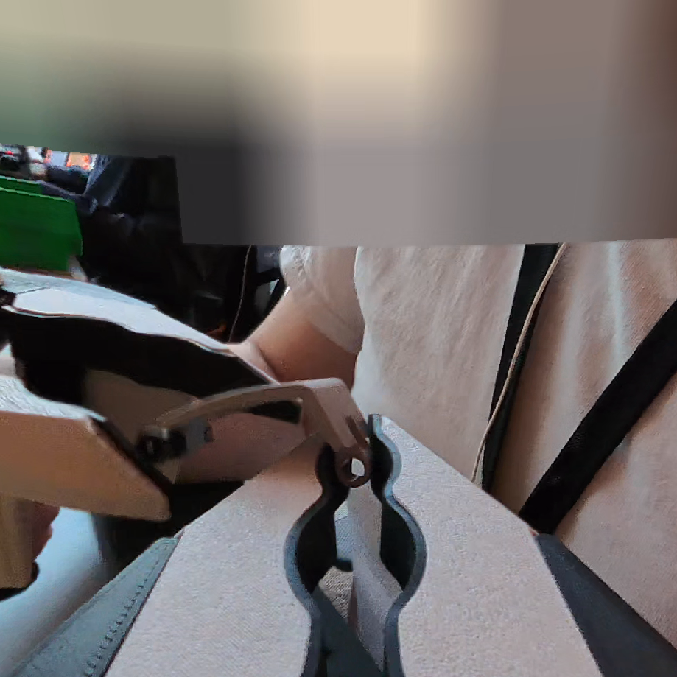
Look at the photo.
Check if the surface at (154,334) is closer to camera than the surface at (216,628). Reply YES or NO.

NO.

Camera-to-surface at (360,657) range (centimetres)? Leave out the unit.

24

please estimate depth for the surface at (111,442)
In centimetres, please. Leave out the unit.

12

